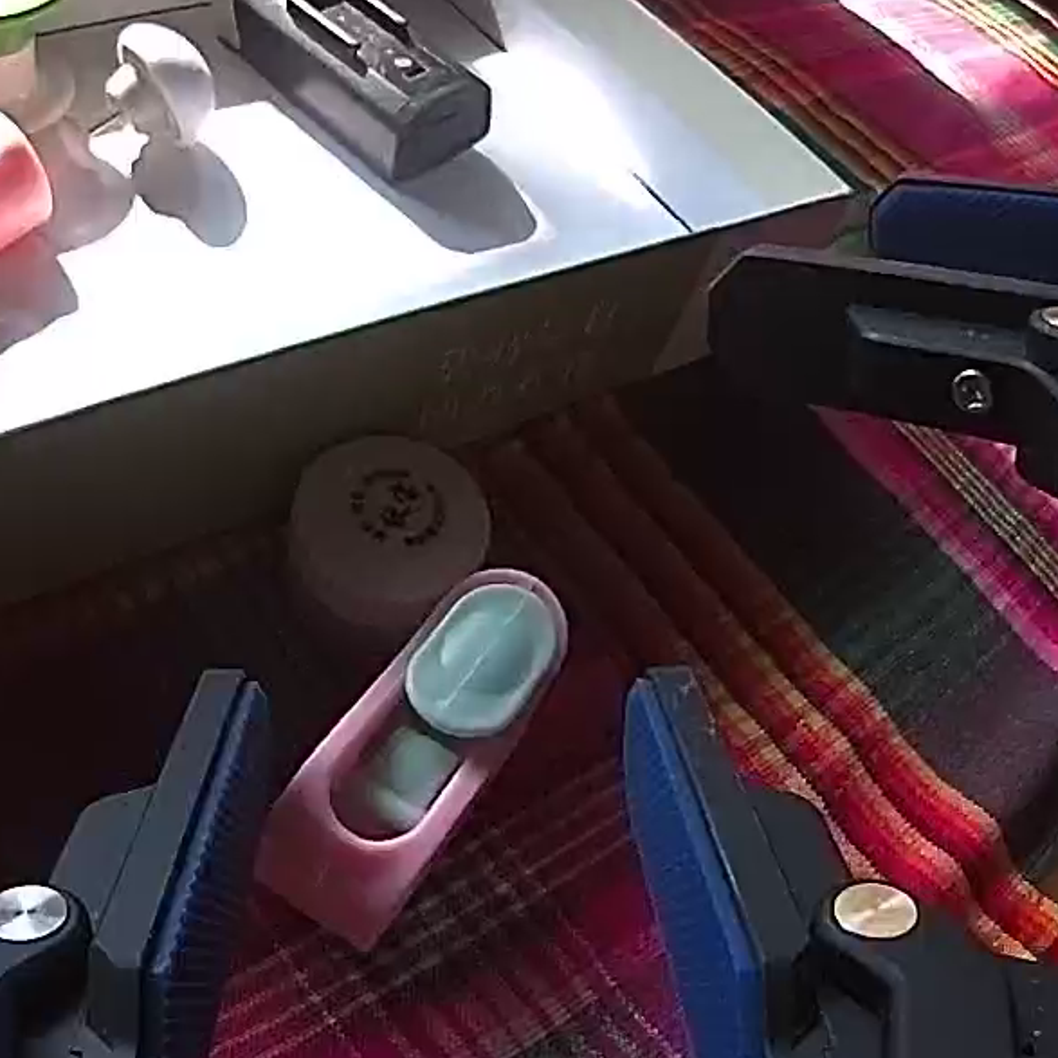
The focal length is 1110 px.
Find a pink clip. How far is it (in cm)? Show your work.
Pixel: (359, 824)
Edge pixels: (300, 909), (531, 577)
Apparent span = √((531 − 300)² + (909 − 577)²) = 404 px
Real span ≈ 4.6 cm
Depth = focal length × real span ÷ apparent span = 1110 × 4.6 ÷ 404 = 12.6 cm
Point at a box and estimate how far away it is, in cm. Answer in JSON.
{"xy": [269, 303], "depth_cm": 19.3}
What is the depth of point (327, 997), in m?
0.121
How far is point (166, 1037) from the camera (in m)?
0.069
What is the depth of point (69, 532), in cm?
14.0
